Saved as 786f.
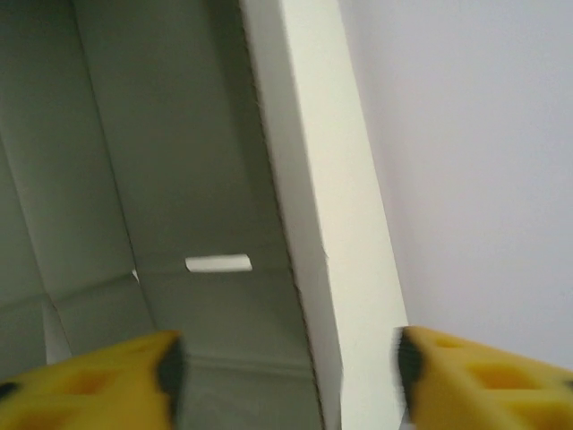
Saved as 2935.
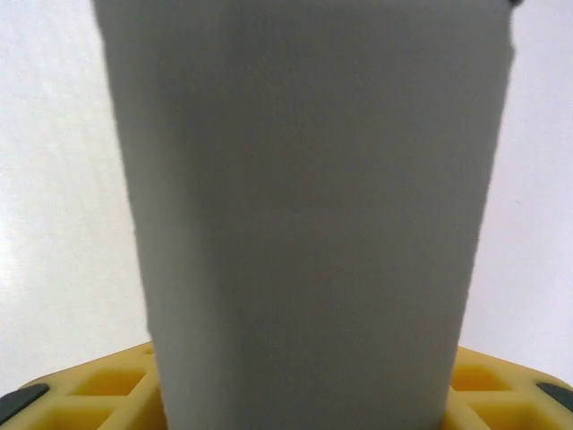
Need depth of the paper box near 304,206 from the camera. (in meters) It's 0.042 meters away.
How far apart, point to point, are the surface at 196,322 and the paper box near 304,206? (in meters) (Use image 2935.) That's roughly 0.021 meters.
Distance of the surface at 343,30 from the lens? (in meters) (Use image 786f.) Maybe 0.432 meters.
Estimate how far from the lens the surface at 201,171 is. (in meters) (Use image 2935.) About 0.040 meters.
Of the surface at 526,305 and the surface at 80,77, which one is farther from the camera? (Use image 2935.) The surface at 526,305 lies farther out.
